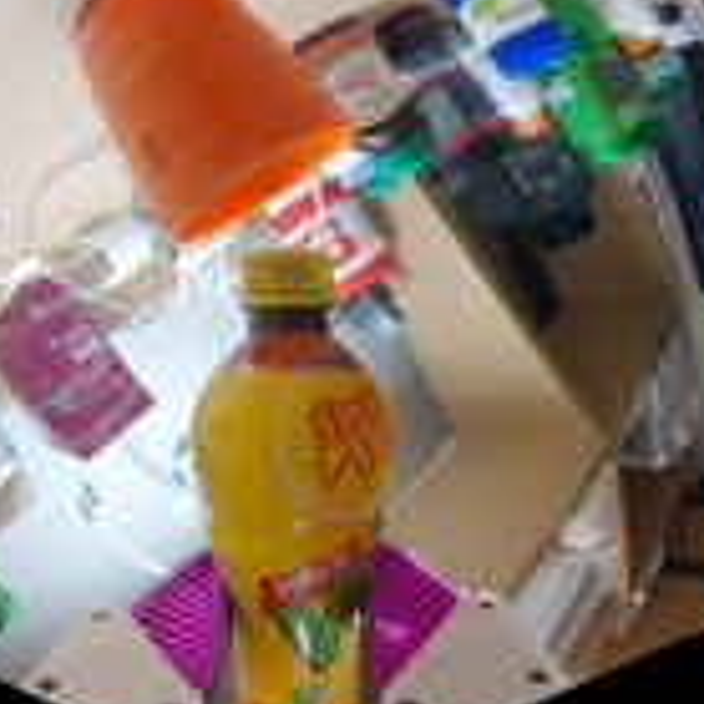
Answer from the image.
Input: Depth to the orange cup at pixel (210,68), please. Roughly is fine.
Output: Approx. 4 in
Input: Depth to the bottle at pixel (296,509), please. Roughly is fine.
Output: Approx. 4 in
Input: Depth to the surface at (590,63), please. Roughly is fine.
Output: Approx. 10 in
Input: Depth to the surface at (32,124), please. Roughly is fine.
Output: Approx. 6 in
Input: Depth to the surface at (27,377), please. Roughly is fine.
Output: Approx. 12 in
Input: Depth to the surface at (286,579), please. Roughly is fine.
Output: Approx. 4 in
